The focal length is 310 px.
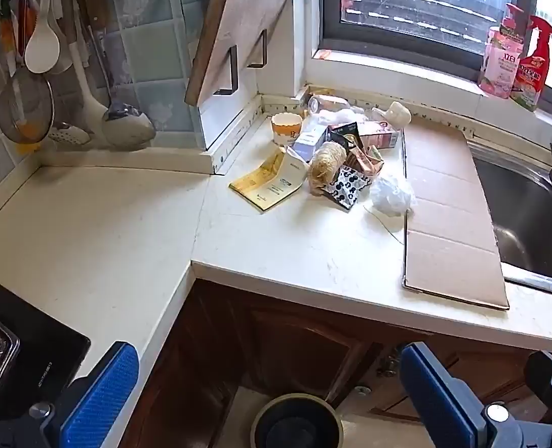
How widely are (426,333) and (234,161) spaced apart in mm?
427

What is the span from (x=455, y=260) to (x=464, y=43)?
0.70 m

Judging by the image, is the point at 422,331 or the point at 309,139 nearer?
the point at 422,331

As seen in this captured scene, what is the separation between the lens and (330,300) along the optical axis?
37.5 cm

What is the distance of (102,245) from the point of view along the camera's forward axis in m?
0.43

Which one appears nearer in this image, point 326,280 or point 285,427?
point 326,280

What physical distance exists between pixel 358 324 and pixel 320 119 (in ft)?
1.34

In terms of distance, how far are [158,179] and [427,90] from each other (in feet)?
2.11

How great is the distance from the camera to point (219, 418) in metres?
0.77

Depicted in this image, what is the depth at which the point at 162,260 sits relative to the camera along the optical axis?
0.41 metres

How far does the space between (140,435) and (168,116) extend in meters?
0.51

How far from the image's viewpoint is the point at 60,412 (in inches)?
2.25

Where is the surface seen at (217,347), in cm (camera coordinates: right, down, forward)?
(-13.1, 27.5, 65.2)

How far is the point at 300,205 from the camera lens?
1.555 ft

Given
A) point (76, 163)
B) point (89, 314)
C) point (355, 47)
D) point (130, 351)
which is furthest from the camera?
point (355, 47)

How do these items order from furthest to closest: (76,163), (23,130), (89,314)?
(76,163) → (23,130) → (89,314)

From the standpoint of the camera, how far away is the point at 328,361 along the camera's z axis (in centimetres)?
53.8

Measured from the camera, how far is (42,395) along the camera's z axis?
254 mm

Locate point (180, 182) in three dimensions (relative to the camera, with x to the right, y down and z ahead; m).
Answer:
(-0.166, -0.074, 0.524)

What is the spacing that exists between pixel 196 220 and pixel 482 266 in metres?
0.43

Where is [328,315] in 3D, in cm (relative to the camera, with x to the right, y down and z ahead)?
(7.5, 12.6, 41.9)

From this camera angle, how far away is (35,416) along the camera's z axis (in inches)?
2.06

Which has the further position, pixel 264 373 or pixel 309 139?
pixel 264 373
